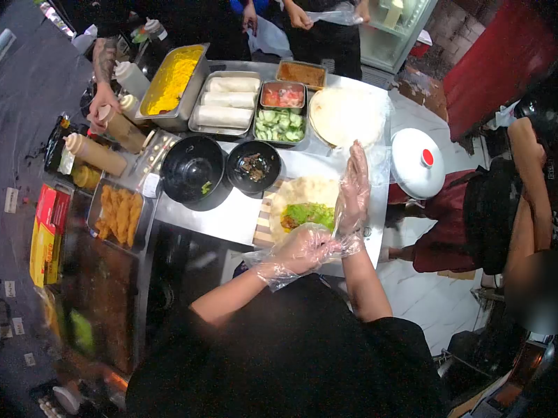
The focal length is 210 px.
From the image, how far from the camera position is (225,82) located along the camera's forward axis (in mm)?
594

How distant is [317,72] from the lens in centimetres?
62.5

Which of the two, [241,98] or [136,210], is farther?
[241,98]

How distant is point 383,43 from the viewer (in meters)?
1.075

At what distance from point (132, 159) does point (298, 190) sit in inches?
24.14

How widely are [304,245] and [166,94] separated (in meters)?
0.666

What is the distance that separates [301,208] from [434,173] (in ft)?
1.750

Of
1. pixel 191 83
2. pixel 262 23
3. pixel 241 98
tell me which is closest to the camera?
pixel 191 83

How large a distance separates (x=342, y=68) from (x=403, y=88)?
3.847ft

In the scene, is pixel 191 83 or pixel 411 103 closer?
pixel 191 83

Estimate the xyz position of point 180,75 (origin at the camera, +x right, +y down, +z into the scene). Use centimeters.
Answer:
(-35.6, -48.5, 60.4)

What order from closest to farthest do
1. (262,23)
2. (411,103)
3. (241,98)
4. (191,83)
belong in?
1. (191,83)
2. (241,98)
3. (262,23)
4. (411,103)

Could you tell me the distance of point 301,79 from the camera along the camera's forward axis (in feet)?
2.047

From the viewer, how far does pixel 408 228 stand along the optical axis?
131.3 cm

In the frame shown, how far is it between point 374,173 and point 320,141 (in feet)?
0.632

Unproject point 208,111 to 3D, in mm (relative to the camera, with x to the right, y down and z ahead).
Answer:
(-213, -295, 576)

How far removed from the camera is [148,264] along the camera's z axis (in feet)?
1.919

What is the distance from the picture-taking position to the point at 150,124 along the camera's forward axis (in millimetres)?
557

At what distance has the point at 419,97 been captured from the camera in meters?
1.520

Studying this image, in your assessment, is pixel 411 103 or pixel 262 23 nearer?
pixel 262 23

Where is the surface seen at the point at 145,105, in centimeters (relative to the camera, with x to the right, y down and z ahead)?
(-41.7, -32.2, 51.5)

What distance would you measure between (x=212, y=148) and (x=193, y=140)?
70mm

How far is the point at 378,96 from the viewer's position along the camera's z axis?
0.622m
